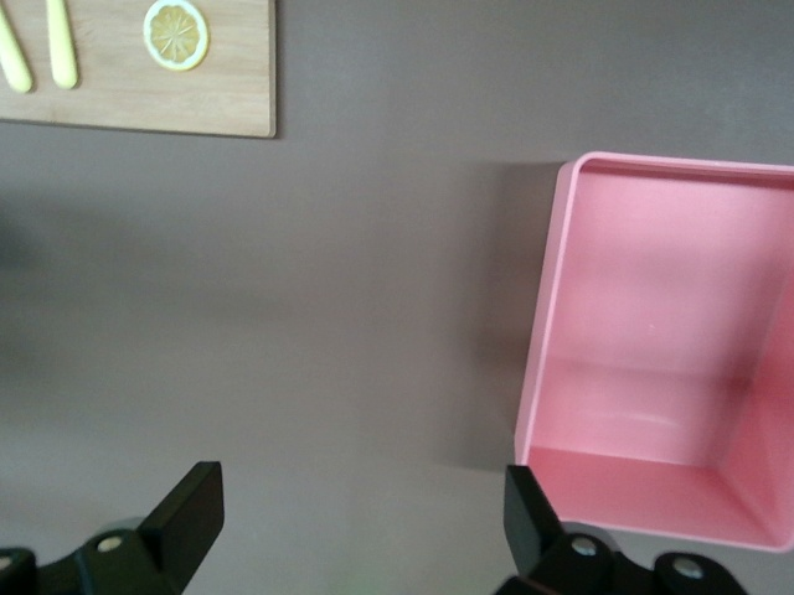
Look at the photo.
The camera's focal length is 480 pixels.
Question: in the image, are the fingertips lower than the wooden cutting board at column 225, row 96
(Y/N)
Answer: Y.

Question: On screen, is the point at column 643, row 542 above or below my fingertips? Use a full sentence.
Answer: In the picture, the point at column 643, row 542 is below the fingertips.

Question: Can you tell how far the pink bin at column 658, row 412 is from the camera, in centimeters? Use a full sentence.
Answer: The distance between the camera and the pink bin comes out to 49.5 cm.

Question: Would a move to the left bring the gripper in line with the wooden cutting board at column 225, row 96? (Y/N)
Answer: Y

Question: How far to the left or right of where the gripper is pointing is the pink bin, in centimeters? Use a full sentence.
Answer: The left/right displacement of the pink bin relative to the tool tip is 28.2 cm right.

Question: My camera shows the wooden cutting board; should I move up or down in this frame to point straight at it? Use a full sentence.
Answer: Seen from the hand camera, aiming at the wooden cutting board calls for a shift up.

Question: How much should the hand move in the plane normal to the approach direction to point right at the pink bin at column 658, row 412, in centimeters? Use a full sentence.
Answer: Aligning the claw with the pink bin at column 658, row 412 in the tool frame takes 28.2 cm right and 9.6 cm down.

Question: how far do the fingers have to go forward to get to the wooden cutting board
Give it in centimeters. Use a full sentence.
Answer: Measured along the approach axis, the fingertips are short of the wooden cutting board by 30.4 cm.

